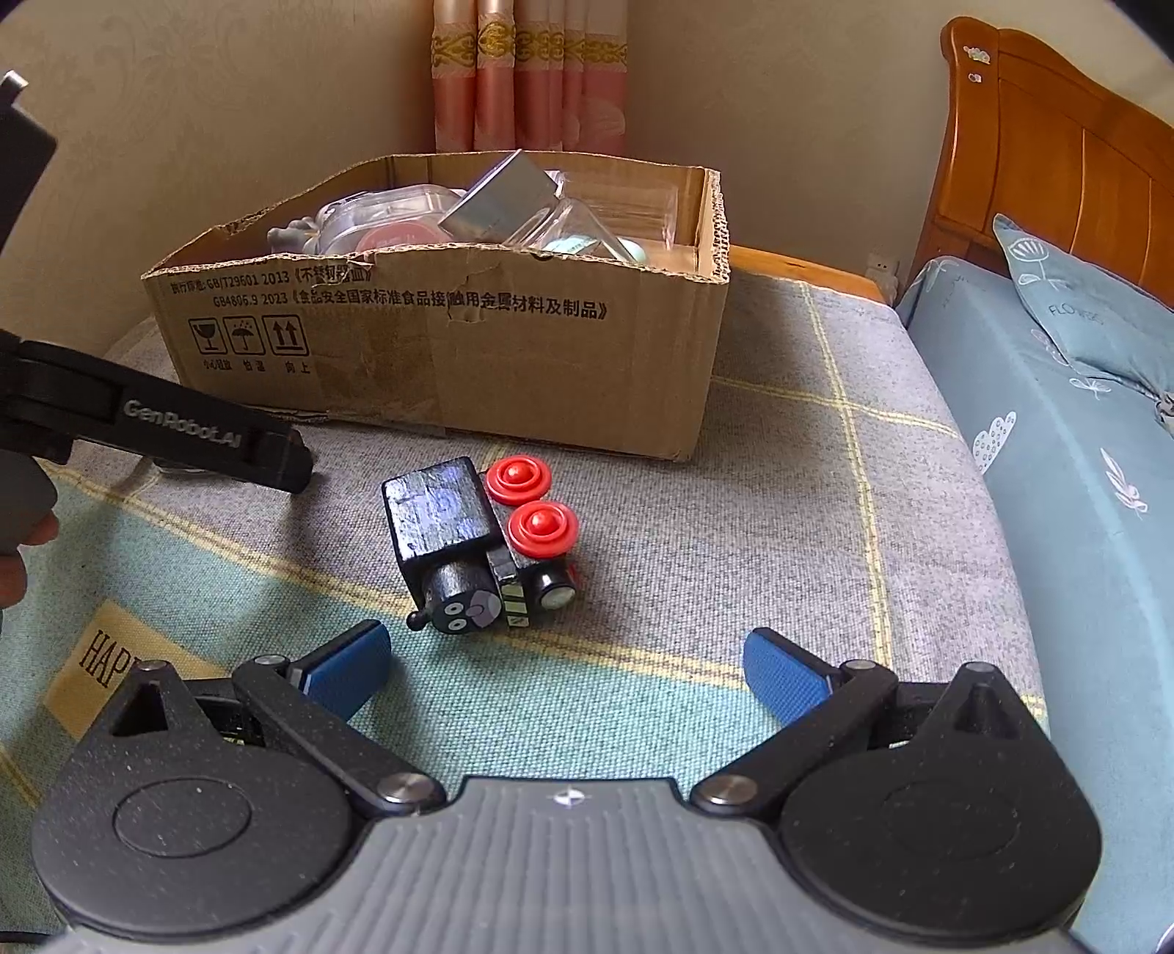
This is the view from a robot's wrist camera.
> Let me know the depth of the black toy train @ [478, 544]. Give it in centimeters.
about 14.3 cm
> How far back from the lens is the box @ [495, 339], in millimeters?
about 176 mm
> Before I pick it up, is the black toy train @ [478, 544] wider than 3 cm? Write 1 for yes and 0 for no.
1
